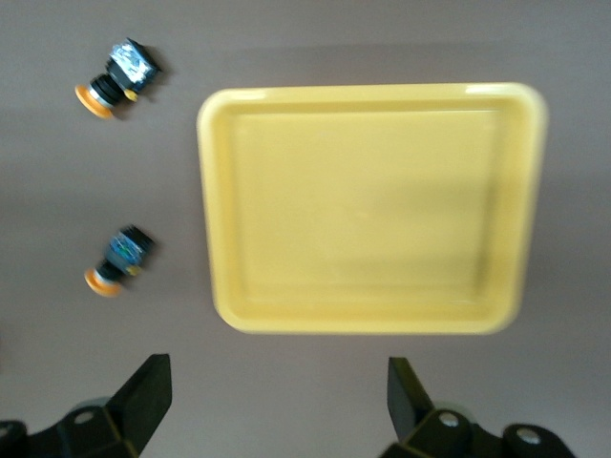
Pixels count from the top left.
**Give the depth of the yellow tray relative to the camera. I need it in m.**
0.408 m.

**will need to grip the yellow tray, how wide is it
I need it in m.**
0.342 m.

